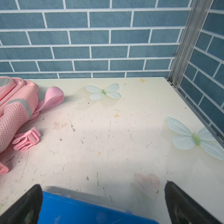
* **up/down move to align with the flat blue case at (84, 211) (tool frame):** 6.9 cm down
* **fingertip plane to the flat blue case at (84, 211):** 2.3 cm
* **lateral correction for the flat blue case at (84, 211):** left
